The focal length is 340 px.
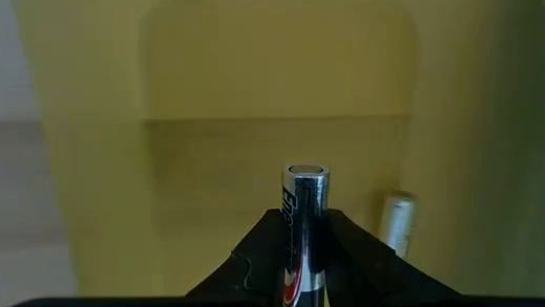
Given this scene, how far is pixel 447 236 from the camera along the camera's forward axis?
16.7 cm

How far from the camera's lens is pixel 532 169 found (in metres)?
0.166

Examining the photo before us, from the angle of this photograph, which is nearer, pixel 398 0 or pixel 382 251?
pixel 382 251

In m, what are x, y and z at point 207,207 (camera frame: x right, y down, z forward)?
(-0.026, 0.022, 0.134)

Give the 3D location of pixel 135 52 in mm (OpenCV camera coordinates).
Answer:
(-45, -33, 112)

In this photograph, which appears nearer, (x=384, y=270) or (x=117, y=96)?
(x=384, y=270)

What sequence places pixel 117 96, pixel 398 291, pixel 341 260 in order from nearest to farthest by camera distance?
pixel 398 291 < pixel 341 260 < pixel 117 96

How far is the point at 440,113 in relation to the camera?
14.5 cm

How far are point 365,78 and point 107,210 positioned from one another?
0.110 m

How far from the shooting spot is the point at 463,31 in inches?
5.35

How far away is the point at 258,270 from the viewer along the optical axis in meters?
0.064

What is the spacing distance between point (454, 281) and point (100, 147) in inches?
7.16

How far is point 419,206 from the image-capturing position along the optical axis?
0.517 ft

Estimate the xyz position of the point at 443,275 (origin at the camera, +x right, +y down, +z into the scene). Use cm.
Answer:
(8.9, 6.3, 17.4)

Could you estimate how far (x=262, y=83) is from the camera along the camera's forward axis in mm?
124

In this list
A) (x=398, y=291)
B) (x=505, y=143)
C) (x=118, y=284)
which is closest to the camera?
(x=398, y=291)

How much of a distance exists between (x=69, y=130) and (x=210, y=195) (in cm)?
5.4

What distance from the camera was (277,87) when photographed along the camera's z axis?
126 millimetres

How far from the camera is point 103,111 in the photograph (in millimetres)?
115

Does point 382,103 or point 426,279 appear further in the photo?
point 382,103

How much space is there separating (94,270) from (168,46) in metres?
0.090

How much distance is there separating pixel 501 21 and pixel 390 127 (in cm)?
6.1

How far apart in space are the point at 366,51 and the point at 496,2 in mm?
58
